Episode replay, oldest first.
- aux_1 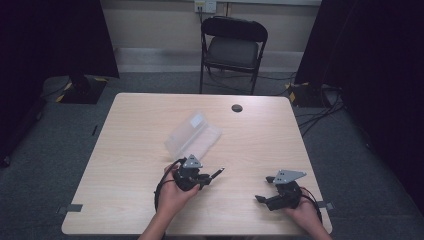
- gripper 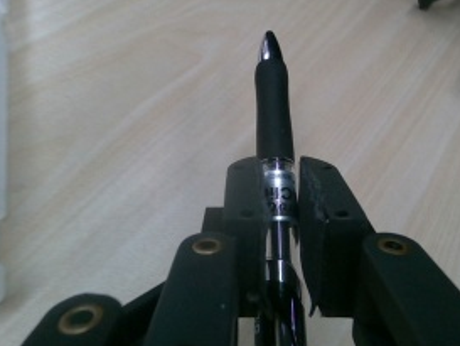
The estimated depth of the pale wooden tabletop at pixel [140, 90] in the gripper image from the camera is 0.170m.
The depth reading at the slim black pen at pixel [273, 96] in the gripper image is 0.116m.
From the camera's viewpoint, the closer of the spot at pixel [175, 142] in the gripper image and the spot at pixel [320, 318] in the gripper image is the spot at pixel [320, 318] in the gripper image.
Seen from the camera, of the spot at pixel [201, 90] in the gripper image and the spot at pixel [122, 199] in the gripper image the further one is the spot at pixel [201, 90] in the gripper image.
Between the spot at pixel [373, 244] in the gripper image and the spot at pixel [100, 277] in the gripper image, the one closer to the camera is the spot at pixel [373, 244] in the gripper image.
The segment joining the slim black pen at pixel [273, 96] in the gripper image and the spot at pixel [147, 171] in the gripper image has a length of 0.063m.
